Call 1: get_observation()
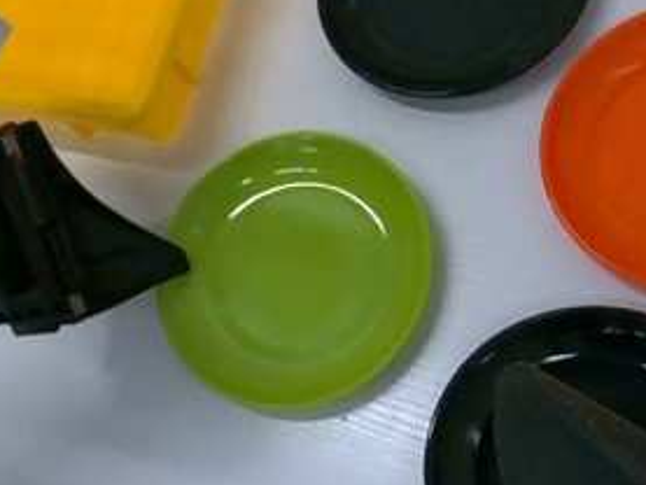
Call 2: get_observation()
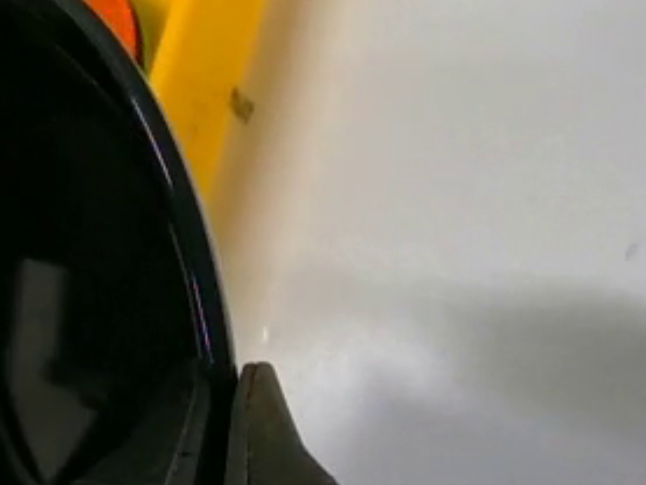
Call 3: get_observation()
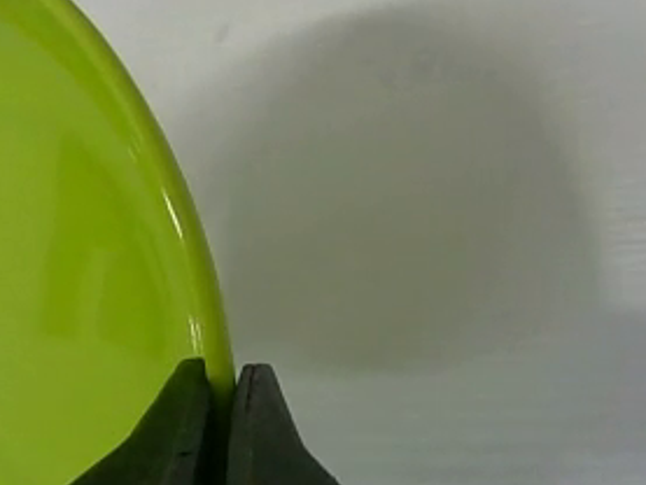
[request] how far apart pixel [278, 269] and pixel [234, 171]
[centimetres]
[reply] They're about 3.3 centimetres apart.
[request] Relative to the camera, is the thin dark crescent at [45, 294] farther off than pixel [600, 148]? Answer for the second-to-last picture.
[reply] No.
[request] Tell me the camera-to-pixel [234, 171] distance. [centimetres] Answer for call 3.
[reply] Around 28.0 centimetres.
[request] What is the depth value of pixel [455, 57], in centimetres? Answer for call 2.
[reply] The depth is 39.0 centimetres.
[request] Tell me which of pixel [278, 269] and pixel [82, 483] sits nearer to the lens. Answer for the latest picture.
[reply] Pixel [82, 483] is nearer.
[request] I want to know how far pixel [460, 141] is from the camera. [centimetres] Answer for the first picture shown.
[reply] About 49.0 centimetres.
